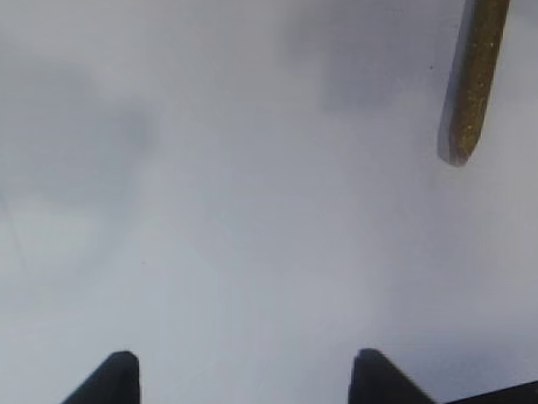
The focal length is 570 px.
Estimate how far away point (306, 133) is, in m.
0.270
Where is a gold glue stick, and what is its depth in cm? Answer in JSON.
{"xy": [477, 71], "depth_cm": 26.2}
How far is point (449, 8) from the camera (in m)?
0.267
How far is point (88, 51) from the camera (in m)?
0.254
